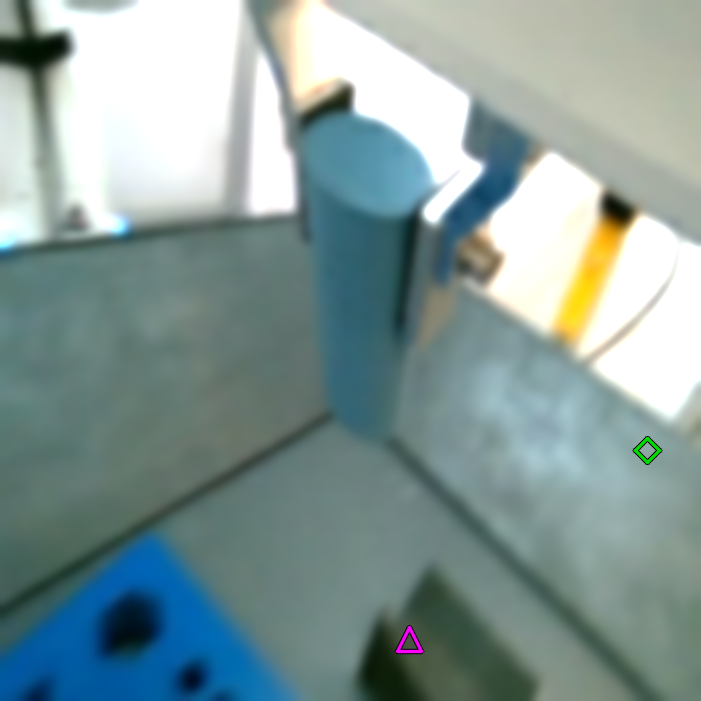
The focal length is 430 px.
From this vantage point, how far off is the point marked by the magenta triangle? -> Roughly 0.400 m.
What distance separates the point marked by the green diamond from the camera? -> Roughly 0.494 m.
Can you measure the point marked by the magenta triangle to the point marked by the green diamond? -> Roughly 0.328 m.
